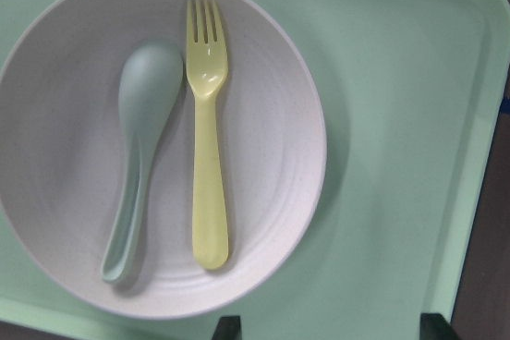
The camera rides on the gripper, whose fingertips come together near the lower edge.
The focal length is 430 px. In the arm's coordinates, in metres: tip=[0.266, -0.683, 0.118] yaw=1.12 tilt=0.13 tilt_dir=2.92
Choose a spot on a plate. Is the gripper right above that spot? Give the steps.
Plate: at (62, 160)
Where the gripper would land: (323, 275)
Offset right in the picture ≈ -0.161 m
Offset up in the picture ≈ 0.076 m
Picture right, in the arm's axes = (cos(yaw), sin(yaw)) = (cos(1.12), sin(1.12)) = (0.436, 0.900)
Picture up, in the arm's axes = (-sin(yaw), cos(yaw)) = (-0.900, 0.436)
Move = offset right · picture right + offset up · picture up = -0.161 · (0.436, 0.900) + 0.076 · (-0.900, 0.436) = (-0.139, -0.112) m
New position = tip + move = (0.266, -0.683) + (-0.139, -0.112) = (0.127, -0.795) m
Length of the move = √((-0.139)² + (-0.112)²) = 0.179 m
Lined up (within 0.02 m)? 0.179 ≥ 0.02, so no
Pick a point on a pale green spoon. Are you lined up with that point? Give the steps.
Pale green spoon: at (152, 70)
Where the gripper would land: (323, 275)
Offset right in the picture ≈ -0.098 m
Offset up in the picture ≈ 0.126 m
Picture right, in the arm's axes = (cos(yaw), sin(yaw)) = (cos(1.12), sin(1.12)) = (0.436, 0.900)
Picture up, in the arm's axes = (-sin(yaw), cos(yaw)) = (-0.900, 0.436)
Move = offset right · picture right + offset up · picture up = -0.098 · (0.436, 0.900) + 0.126 · (-0.900, 0.436) = (-0.156, -0.033) m
New position = tip + move = (0.266, -0.683) + (-0.156, -0.033) = (0.110, -0.716) m
Length of the move = √((-0.156)² + (-0.033)²) = 0.159 m
Lined up (within 0.02 m)? 0.159 ≥ 0.02, so no
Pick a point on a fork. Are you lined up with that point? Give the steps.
Fork: at (206, 63)
Where the gripper would land: (323, 275)
Offset right in the picture ≈ -0.068 m
Offset up in the picture ≈ 0.131 m
Picture right, in the arm's axes = (cos(yaw), sin(yaw)) = (cos(1.12), sin(1.12)) = (0.436, 0.900)
Picture up, in the arm's axes = (-sin(yaw), cos(yaw)) = (-0.900, 0.436)
Move = offset right · picture right + offset up · picture up = -0.068 · (0.436, 0.900) + 0.131 · (-0.900, 0.436) = (-0.148, -0.004) m
New position = tip + move = (0.266, -0.683) + (-0.148, -0.004) = (0.118, -0.687) m
Length of the move = √((-0.148)² + (-0.004)²) = 0.148 m
Lined up (within 0.02 m)? 0.148 ≥ 0.02, so no
